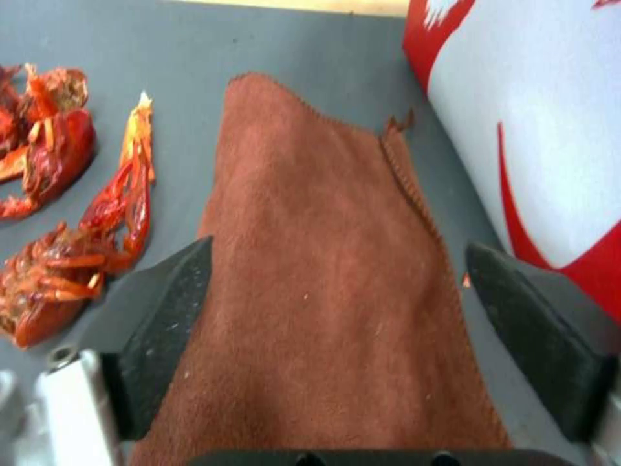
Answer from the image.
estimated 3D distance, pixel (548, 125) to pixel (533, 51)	24 mm
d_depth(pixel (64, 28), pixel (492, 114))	179 mm
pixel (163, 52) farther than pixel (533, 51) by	173 mm
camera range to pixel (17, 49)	304 mm
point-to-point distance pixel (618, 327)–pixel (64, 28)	463 mm
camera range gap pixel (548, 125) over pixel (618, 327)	48 mm
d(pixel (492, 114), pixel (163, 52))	287 mm
